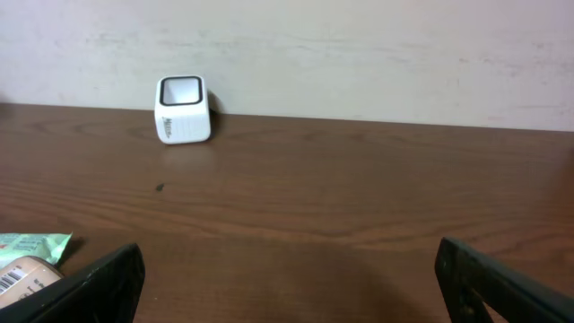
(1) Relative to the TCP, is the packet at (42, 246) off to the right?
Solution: no
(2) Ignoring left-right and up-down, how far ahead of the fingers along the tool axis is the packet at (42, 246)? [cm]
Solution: 14.2
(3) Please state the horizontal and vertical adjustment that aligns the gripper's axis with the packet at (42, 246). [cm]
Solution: left 23.1; down 11.7
